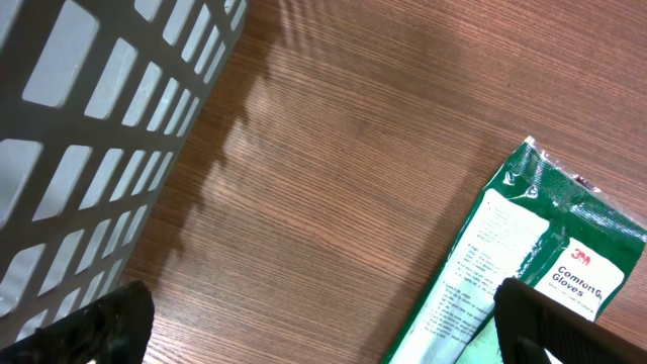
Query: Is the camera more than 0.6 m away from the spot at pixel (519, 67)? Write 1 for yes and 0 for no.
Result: 0
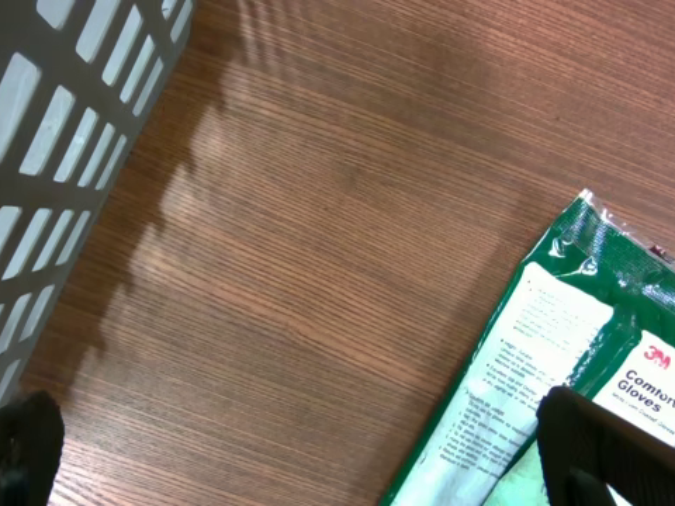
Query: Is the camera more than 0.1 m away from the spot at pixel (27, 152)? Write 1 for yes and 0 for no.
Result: 1
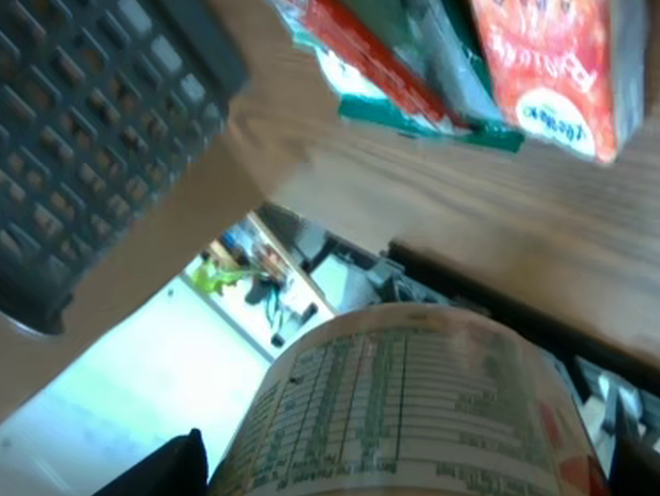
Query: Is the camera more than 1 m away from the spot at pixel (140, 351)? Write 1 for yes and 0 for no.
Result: 1
